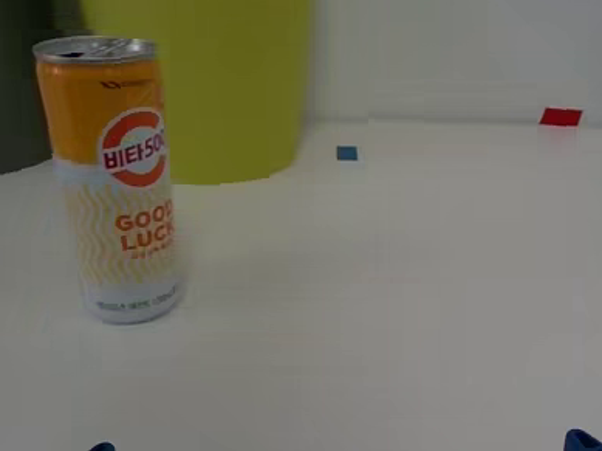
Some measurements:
[INFO] measured depth of the can seen at (104, 113): 10.0 inches.
[INFO] the can seen at (104, 113) actual length: 5.5 inches.
[INFO] object width the can seen at (104, 113): 1.9 inches.
